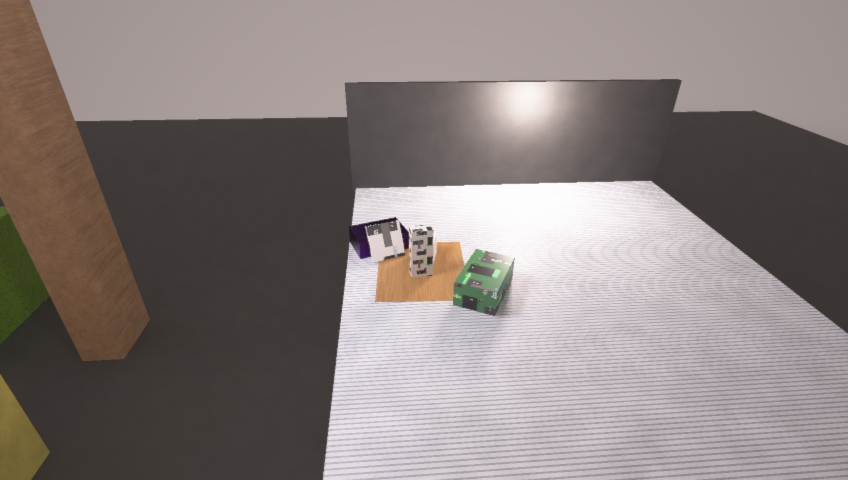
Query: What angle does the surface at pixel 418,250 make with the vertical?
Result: 0 deg.
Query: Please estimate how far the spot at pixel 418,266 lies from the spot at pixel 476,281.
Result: 16.1 cm.
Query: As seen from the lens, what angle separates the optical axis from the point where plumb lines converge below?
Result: 60 deg.
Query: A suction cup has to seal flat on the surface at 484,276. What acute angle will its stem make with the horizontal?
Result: 90 deg.
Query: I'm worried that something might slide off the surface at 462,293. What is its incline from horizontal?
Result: 90 deg.
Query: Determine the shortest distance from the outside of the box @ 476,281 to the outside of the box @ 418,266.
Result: 8.1 cm.
